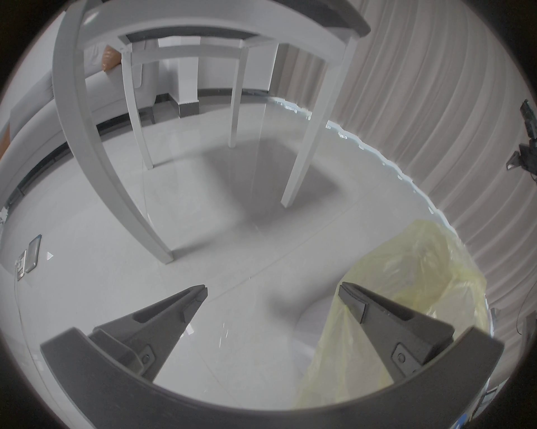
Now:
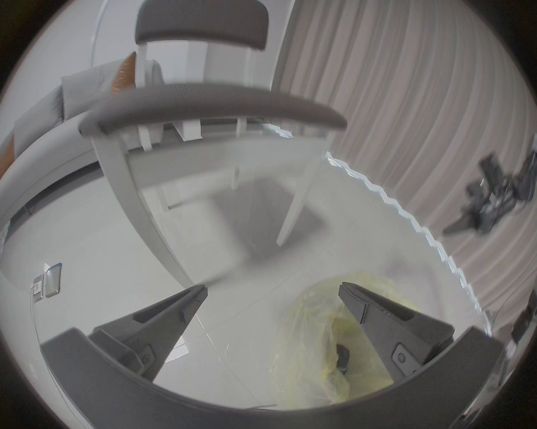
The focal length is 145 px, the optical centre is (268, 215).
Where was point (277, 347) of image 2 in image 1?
[281, 343]
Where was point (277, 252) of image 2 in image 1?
[282, 215]
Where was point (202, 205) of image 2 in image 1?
[192, 163]
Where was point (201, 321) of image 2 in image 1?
hidden
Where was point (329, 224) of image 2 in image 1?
[343, 190]
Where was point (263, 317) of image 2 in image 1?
[261, 299]
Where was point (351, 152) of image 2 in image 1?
[362, 126]
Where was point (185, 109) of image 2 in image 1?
moved
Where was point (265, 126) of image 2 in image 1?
[270, 99]
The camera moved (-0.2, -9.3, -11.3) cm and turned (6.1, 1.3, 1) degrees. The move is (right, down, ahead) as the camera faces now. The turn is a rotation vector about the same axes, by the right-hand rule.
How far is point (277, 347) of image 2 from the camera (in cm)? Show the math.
In image 1: (281, 343)
Lens distortion: too large to triangulate
Estimated depth: about 29.9 cm
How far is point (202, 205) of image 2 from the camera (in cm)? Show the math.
In image 1: (192, 163)
Lens distortion: too large to triangulate
Estimated depth: about 59.4 cm
